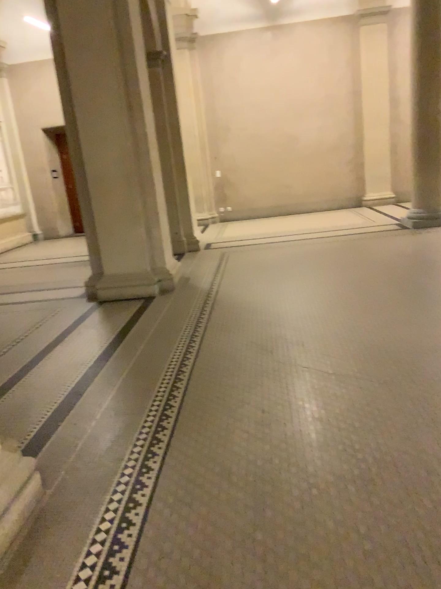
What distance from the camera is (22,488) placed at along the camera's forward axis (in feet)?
6.82

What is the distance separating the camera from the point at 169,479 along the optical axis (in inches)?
90.9

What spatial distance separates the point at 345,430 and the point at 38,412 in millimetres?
1859

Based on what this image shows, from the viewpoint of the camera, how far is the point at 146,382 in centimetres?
338

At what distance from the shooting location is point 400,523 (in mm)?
1872

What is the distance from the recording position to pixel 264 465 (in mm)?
2317

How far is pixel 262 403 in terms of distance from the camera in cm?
291

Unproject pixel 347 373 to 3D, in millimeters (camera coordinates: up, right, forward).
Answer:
(-507, 817, 3162)

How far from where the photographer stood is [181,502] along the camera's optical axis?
214 cm

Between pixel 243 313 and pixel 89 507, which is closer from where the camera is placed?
pixel 89 507

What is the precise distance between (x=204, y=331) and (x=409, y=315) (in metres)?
1.72

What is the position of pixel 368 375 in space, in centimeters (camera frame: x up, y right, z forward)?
(-51, 93, 310)

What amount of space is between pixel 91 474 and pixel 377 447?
139 cm

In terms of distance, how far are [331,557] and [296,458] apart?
0.61 m

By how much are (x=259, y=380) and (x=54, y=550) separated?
64.3 inches

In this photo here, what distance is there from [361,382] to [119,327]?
2.42 m

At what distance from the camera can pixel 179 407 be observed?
117 inches

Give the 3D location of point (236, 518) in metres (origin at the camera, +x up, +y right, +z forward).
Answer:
(-0.91, 0.07, 2.00)

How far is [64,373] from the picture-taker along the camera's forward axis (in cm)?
367
